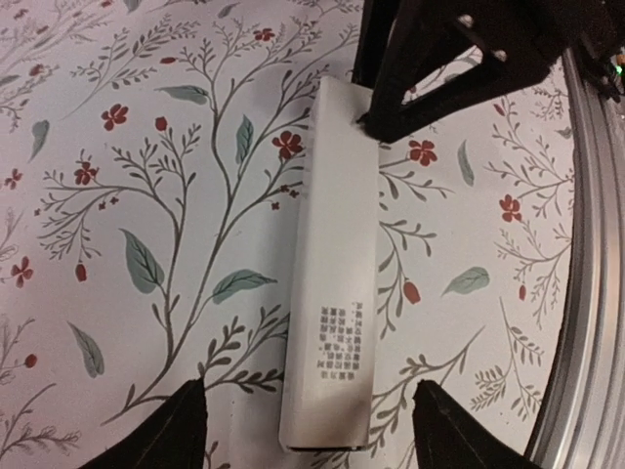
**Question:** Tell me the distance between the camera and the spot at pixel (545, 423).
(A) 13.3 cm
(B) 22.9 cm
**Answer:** (A)

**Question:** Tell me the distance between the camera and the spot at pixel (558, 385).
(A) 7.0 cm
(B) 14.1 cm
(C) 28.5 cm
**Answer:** (B)

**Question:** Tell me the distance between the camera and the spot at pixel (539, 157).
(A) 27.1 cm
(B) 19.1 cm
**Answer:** (B)

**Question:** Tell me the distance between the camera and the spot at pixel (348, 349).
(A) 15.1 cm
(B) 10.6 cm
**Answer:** (B)

